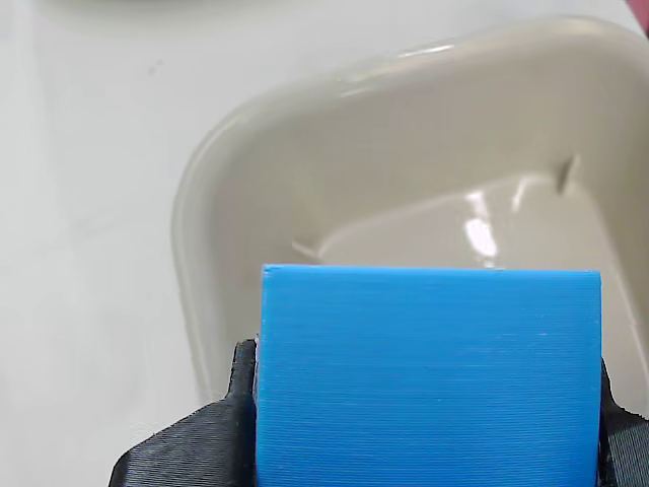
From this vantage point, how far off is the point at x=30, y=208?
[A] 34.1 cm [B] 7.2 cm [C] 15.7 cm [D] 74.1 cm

[A] 34.1 cm

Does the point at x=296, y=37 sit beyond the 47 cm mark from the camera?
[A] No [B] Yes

[A] No

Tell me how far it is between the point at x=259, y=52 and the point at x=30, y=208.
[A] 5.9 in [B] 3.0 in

[A] 5.9 in

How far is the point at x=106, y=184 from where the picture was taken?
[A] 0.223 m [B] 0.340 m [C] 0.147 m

[B] 0.340 m

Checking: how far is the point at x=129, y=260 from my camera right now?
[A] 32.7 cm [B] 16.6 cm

[A] 32.7 cm

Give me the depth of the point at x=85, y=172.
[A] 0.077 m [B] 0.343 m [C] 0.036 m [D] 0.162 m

[B] 0.343 m

